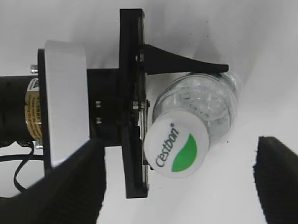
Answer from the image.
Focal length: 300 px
What is the forward (approach-axis) distance from the jaw tips to the cap seen at (172, 145), in centimetres? -> 2 centimetres
